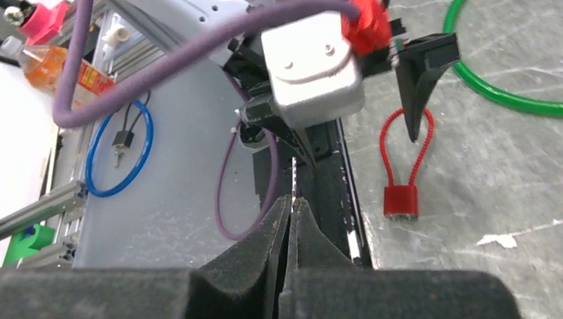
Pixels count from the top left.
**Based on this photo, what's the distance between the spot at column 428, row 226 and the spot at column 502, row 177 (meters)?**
0.085 m

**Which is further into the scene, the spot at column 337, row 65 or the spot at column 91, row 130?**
the spot at column 91, row 130

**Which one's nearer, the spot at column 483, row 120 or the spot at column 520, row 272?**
the spot at column 520, row 272

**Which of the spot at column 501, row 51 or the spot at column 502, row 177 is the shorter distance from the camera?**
the spot at column 502, row 177

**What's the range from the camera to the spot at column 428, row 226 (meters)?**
0.362 m

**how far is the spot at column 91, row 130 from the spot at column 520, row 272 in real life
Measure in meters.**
0.826 m

